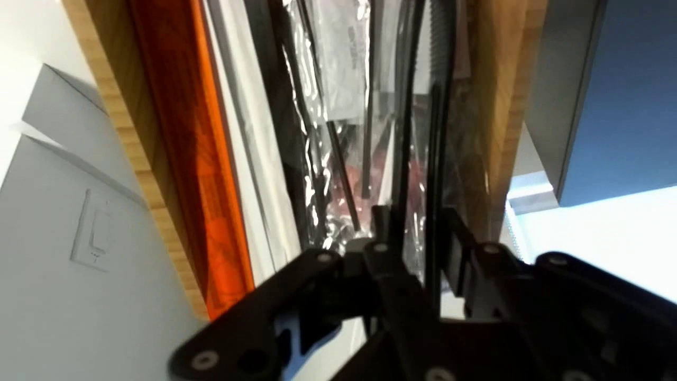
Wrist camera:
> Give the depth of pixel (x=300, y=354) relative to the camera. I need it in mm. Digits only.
107
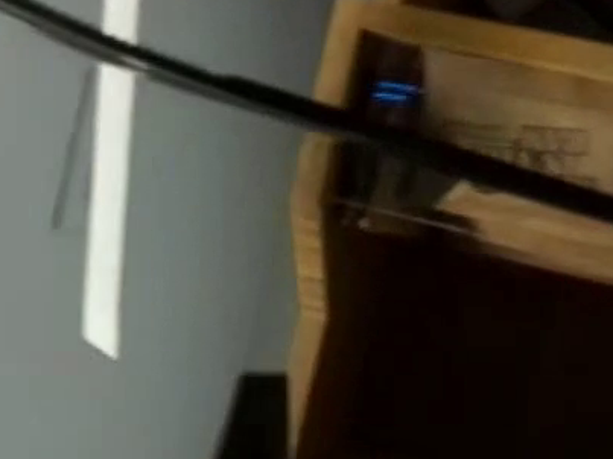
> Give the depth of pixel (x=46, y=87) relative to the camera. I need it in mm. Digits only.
780
